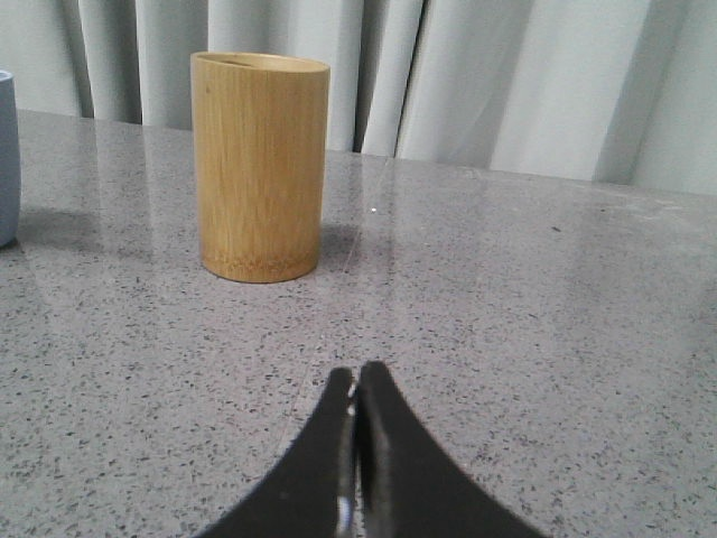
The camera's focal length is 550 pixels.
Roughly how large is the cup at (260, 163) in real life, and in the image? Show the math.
True size ≈ 14.8 cm
Opposite edges: (260, 54), (260, 281)
Size in pixels = 281 - 54 = 227 px
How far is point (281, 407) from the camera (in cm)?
24.3
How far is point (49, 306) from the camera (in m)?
0.300
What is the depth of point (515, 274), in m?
0.396
